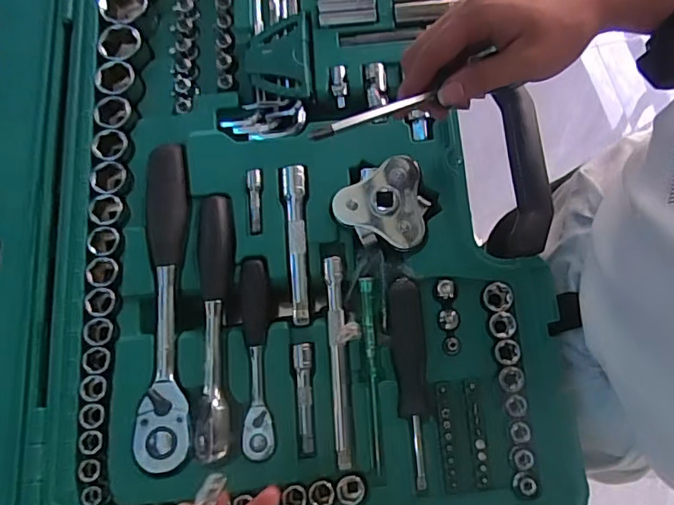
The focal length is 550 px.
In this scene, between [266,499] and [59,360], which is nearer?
[266,499]

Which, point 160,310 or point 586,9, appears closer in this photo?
point 586,9

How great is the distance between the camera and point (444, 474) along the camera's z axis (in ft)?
1.243

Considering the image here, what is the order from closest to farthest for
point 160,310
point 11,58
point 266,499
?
point 266,499 → point 160,310 → point 11,58

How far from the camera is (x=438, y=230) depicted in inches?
16.68

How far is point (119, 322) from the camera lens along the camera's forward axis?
17.21 inches

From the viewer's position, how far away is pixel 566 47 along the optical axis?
32.9cm

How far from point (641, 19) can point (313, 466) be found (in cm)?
38.4

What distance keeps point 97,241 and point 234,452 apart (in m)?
0.196

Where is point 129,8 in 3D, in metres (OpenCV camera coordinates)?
(-0.186, -0.222, 0.522)

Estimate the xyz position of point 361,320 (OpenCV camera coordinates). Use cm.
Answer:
(1.9, 5.1, 41.3)

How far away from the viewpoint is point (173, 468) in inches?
15.79

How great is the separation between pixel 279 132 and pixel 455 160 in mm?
149

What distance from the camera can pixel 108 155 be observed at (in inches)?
18.42

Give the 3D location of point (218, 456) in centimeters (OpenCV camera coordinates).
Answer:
(-8.1, 14.2, 39.2)

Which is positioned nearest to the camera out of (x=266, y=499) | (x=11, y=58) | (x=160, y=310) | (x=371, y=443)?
(x=266, y=499)

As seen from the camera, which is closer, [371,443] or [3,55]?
[371,443]

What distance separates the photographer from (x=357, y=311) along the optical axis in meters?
0.416

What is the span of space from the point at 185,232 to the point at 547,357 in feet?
0.971

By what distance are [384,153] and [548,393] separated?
0.222 m

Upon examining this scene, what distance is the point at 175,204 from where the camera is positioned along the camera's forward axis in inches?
18.02

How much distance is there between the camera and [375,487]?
0.385 meters

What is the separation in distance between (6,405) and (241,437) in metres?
0.170
